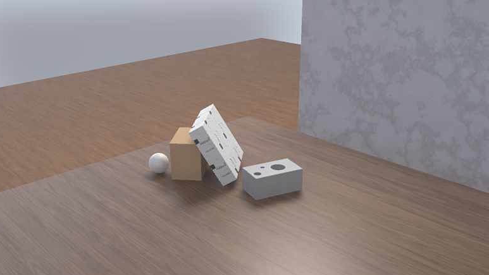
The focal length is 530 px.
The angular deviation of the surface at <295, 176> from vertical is 0 degrees.
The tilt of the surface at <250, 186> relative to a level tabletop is 90 degrees.
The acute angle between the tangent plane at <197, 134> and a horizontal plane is 90 degrees.
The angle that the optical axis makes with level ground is 21 degrees.
